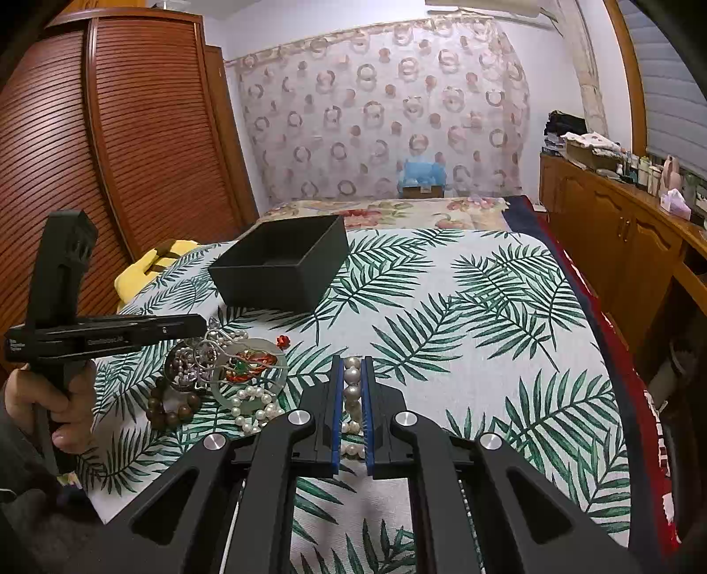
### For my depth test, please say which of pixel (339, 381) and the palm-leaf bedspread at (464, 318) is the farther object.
palm-leaf bedspread at (464, 318)

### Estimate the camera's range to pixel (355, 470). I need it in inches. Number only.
5.6

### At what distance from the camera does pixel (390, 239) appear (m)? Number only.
0.371

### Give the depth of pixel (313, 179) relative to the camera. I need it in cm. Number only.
213.0

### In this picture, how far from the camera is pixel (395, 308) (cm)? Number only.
25.6

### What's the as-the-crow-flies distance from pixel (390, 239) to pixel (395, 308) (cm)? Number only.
14.7

